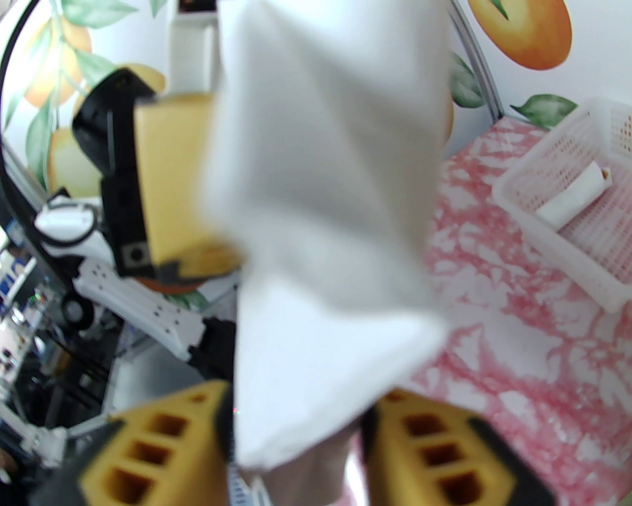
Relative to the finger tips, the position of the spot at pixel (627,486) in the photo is lower.
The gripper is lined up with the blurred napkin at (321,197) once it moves 0.001 m to the right and 0.067 m up.
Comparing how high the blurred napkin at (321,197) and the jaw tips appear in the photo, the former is higher.
